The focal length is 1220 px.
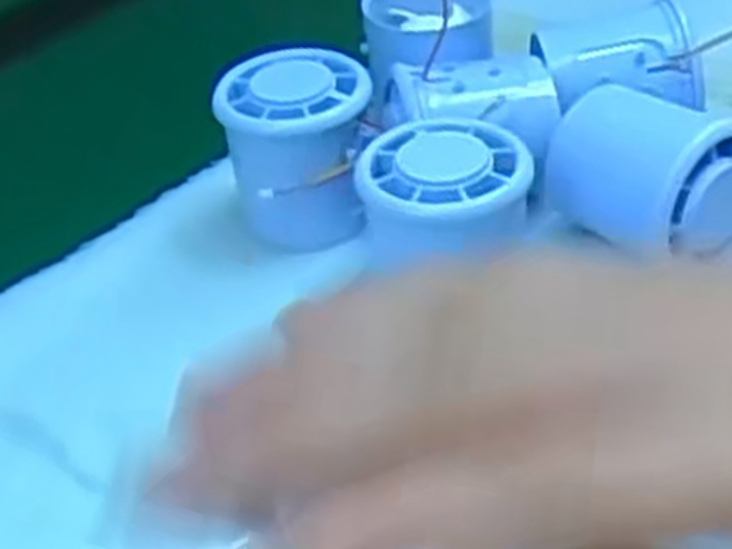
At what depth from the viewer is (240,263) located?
17.58 inches

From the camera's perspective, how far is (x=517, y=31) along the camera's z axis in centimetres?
55.4

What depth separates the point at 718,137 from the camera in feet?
1.297

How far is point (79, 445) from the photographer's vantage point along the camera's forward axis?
1.283 feet

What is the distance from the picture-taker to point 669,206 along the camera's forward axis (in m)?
0.403

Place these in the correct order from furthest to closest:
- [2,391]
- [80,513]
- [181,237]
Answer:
[181,237] > [2,391] > [80,513]

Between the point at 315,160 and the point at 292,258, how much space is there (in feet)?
0.122

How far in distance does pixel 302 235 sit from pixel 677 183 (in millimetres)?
136

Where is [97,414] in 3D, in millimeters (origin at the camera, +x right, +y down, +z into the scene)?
(-88, 46, 401)

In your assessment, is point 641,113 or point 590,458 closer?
point 590,458

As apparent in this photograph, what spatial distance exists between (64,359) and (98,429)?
0.038m

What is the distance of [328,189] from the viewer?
442mm

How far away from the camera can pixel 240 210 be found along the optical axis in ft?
1.518

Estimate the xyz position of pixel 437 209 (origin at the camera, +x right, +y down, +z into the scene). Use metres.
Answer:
(0.022, -0.020, 0.376)

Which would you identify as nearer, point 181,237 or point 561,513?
point 561,513

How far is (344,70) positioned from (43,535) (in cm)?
19.5

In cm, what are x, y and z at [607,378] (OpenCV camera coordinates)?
(3.2, 1.4, 16.4)

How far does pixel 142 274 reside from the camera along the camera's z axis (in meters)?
0.453

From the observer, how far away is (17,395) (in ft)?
1.351

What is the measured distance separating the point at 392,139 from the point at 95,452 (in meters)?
0.140

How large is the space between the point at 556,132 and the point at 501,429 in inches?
11.33

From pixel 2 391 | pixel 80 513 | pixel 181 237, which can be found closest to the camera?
pixel 80 513
